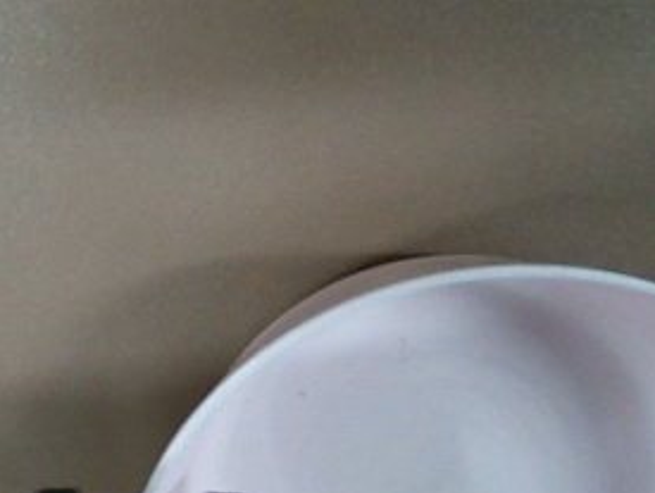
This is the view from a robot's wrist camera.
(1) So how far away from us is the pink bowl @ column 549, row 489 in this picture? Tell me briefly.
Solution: Close to 193 mm.
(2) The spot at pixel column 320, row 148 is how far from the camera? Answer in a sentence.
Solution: It's about 174 mm away.
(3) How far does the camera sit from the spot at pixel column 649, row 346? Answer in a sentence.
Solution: It's about 174 mm away.
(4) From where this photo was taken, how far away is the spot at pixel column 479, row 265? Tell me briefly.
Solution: 154 mm from the camera.
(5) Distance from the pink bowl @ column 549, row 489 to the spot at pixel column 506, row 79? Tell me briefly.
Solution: About 82 mm.
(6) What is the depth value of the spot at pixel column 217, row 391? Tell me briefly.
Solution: 140 mm or so.
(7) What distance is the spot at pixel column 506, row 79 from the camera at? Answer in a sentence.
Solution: It's roughly 175 mm from the lens.
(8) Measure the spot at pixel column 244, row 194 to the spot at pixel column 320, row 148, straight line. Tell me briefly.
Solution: Around 17 mm, point to point.
